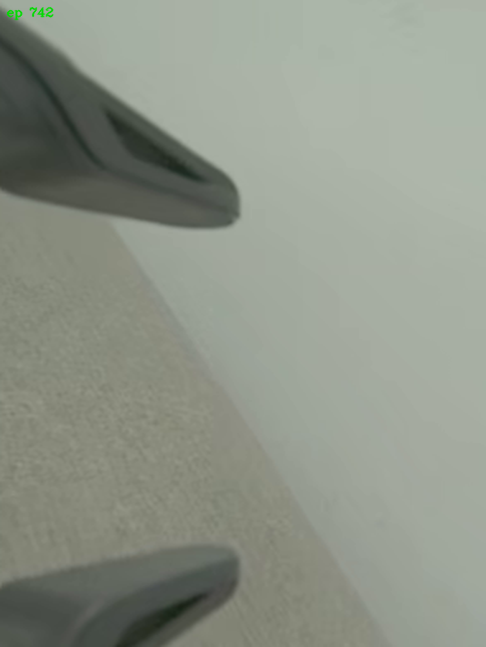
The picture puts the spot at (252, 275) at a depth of 74 centimeters.
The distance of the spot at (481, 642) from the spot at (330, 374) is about 24 centimeters.
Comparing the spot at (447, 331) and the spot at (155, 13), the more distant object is the spot at (155, 13).
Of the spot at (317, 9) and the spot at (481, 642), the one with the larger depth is the spot at (317, 9).
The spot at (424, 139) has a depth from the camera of 67 centimeters.
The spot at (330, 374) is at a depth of 68 centimeters.
